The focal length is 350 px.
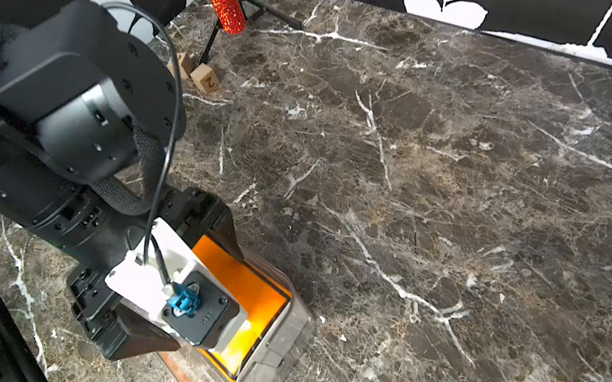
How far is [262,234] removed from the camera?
0.450 metres

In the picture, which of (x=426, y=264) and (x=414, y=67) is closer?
(x=426, y=264)

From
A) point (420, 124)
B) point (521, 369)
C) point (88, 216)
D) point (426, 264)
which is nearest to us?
point (88, 216)

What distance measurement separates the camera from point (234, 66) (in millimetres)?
627

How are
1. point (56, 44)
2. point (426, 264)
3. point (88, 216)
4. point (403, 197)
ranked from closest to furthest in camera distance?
point (56, 44) < point (88, 216) < point (426, 264) < point (403, 197)

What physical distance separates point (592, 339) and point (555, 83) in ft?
0.975

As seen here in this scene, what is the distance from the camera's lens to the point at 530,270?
365 millimetres

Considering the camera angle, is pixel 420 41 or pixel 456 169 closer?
pixel 456 169

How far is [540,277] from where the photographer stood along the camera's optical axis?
1.179ft

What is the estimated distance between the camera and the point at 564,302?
34.4 cm

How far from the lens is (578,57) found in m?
0.502

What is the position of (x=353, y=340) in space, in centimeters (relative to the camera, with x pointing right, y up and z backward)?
(4.9, -14.6, -36.6)

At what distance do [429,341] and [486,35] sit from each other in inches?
16.60

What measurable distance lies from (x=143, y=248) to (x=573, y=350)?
14.85 inches

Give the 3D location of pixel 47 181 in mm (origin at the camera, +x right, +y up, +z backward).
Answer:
(-149, 5, -201)

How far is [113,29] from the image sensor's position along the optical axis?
0.179 m

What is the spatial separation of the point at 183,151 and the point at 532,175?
0.474 m

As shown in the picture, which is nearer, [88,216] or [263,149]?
[88,216]

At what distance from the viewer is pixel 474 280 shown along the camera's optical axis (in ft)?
1.215

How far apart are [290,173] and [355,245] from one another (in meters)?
0.134

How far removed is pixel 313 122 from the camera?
524mm

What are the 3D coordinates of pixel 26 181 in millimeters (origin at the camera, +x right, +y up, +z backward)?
(-155, 5, -193)

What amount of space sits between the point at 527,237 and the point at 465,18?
35.6cm
